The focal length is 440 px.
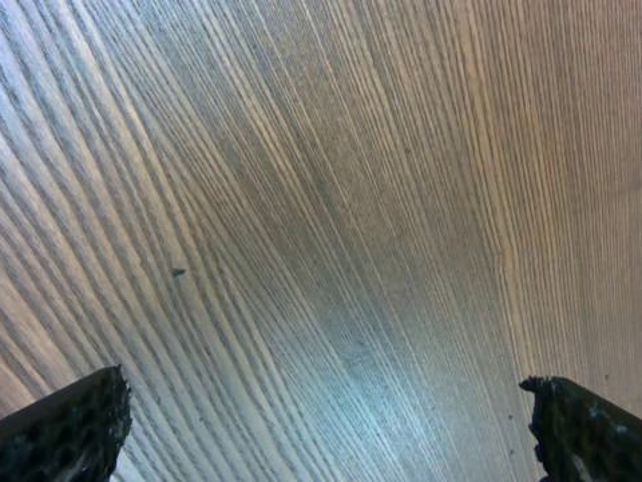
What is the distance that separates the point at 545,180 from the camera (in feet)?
0.690

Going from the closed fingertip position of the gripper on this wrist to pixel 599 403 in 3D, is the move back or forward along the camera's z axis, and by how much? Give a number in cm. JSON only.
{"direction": "back", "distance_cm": 1.9}

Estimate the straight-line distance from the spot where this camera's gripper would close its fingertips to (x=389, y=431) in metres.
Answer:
0.170

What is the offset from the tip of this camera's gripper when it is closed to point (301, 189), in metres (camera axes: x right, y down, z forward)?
(-0.011, -0.056, 0.088)

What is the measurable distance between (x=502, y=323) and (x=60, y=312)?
0.214m

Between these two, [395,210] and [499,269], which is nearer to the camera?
[395,210]

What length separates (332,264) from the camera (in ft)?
0.652

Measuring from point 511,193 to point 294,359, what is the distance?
0.134m

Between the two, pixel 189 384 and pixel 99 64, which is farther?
pixel 189 384

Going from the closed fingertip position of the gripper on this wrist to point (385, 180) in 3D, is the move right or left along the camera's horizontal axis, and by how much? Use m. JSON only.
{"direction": "right", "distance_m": 0.025}

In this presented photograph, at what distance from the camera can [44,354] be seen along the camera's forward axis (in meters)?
0.183

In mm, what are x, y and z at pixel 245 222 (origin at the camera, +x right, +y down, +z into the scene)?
(-31, -8, 183)

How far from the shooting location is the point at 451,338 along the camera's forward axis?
23.1cm

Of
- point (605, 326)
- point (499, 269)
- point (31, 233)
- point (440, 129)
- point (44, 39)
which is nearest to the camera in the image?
point (44, 39)

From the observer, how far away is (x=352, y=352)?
8.60 inches

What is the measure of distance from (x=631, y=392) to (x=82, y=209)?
0.349 metres

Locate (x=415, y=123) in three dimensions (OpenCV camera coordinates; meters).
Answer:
(0.041, -0.050, 0.185)

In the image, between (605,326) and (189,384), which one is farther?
(605,326)

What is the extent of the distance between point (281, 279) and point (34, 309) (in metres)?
0.099

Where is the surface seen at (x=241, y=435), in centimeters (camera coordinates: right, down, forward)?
(-4.0, 9.9, 22.1)

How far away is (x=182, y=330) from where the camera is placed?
0.193m

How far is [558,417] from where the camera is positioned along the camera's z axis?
0.087m

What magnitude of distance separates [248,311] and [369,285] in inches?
2.28

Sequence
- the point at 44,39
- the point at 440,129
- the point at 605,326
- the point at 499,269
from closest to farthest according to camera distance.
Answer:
1. the point at 44,39
2. the point at 440,129
3. the point at 499,269
4. the point at 605,326

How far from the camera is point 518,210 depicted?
0.213 meters

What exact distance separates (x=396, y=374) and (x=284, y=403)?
0.200 ft

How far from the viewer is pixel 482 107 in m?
0.189
